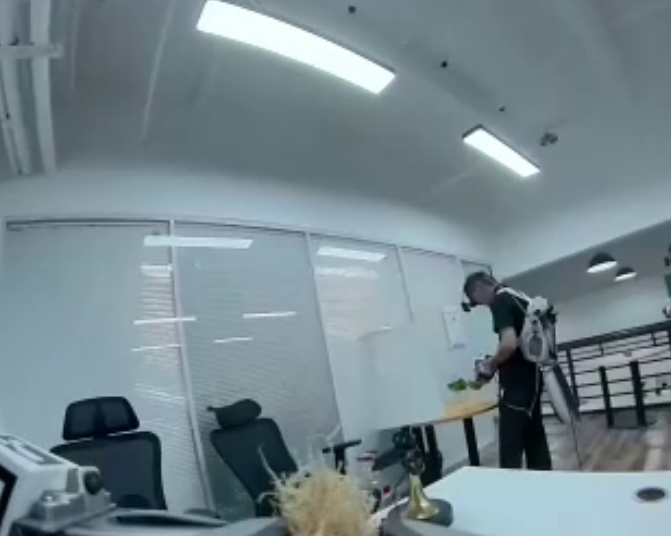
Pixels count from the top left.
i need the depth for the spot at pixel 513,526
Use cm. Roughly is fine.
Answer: 39 centimetres
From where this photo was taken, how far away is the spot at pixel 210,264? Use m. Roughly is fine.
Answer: 2.39 metres
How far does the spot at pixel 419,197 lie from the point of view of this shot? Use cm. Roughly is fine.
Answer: 408 centimetres
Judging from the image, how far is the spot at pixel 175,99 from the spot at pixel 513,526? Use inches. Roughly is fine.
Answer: 133 inches
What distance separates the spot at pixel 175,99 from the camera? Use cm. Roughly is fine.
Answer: 265 centimetres
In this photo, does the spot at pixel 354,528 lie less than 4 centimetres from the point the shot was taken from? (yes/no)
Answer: no
